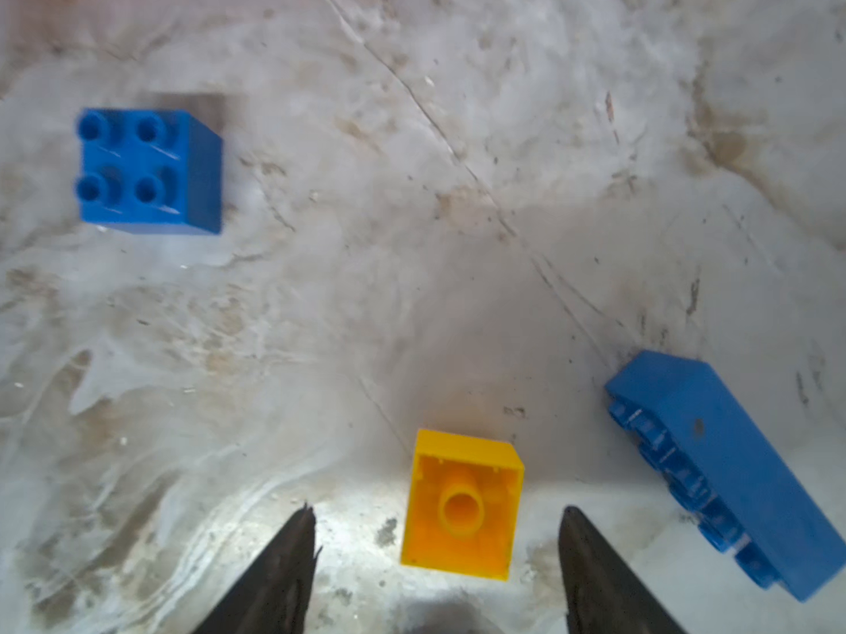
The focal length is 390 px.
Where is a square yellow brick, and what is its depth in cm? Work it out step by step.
Location: (467, 472)
Edges: (409, 497), (517, 512)
Size in the image = √((517 − 409)² + (512 − 497)²) = 109 px
Physical size ≈ 3.1 cm
Distance = focal length × physical size ÷ size in the image = 390 × 3.1 ÷ 109 = 11.1 cm
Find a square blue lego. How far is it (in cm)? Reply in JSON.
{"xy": [149, 180], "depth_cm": 11.1}
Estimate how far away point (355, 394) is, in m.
0.13
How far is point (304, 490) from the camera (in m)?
0.13
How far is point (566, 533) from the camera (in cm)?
8.9
